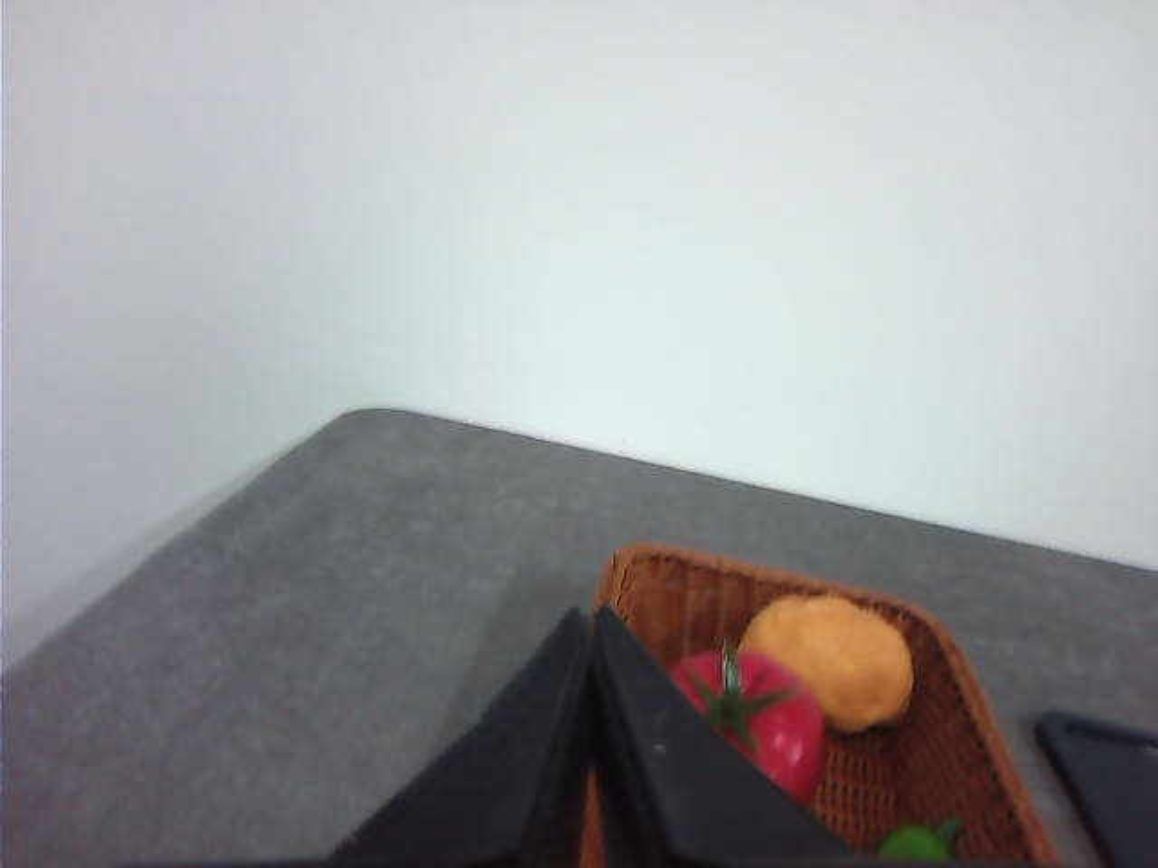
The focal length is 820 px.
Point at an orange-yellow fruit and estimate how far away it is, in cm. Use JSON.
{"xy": [851, 655], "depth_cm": 41.5}
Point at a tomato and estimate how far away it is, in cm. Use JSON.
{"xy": [753, 700], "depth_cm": 34.2}
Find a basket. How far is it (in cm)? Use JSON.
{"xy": [934, 767], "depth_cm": 39.5}
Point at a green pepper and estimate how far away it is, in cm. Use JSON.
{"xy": [911, 841], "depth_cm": 33.7}
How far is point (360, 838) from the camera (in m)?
0.071
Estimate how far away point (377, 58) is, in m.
0.673
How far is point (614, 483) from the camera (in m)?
0.726
